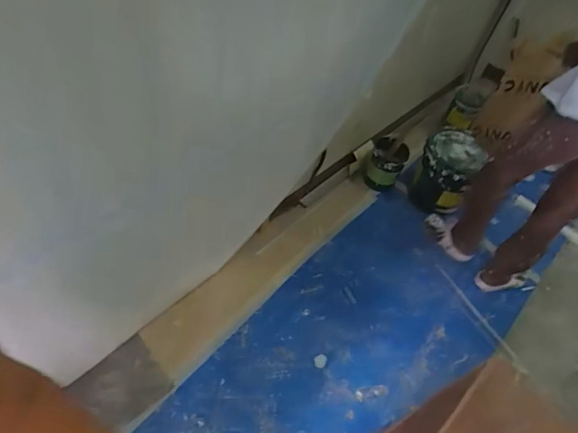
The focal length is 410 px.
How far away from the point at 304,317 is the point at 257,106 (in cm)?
91.4

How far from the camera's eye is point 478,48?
2.19 meters

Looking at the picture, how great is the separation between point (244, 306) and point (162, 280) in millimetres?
309

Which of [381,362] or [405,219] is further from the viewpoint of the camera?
[405,219]

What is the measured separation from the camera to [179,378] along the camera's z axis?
1370 mm

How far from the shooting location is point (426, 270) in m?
1.74

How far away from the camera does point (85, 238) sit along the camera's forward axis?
1.27m

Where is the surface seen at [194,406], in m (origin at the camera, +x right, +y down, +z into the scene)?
(-0.305, 0.613, 1.334)

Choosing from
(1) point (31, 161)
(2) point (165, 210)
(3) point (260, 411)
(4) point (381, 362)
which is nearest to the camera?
(1) point (31, 161)

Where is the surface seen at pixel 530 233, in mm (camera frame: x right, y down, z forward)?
(857, 61, 1469)

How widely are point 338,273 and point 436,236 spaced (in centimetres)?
49.6

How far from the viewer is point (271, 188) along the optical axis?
1.21 meters

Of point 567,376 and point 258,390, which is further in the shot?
point 567,376

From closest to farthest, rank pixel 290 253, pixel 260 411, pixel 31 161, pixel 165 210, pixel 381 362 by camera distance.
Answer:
pixel 31 161 < pixel 165 210 < pixel 260 411 < pixel 381 362 < pixel 290 253

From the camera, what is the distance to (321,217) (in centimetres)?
181.6

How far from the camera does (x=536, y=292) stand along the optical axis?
5.820 feet

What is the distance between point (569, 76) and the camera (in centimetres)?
108.5

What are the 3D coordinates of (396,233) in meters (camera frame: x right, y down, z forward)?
(0.472, 0.073, 1.811)

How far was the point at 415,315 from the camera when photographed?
64.64 inches

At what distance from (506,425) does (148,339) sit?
1.16 metres

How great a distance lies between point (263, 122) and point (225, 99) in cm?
19.2

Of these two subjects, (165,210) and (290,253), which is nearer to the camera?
(165,210)

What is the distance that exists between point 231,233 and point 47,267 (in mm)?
588
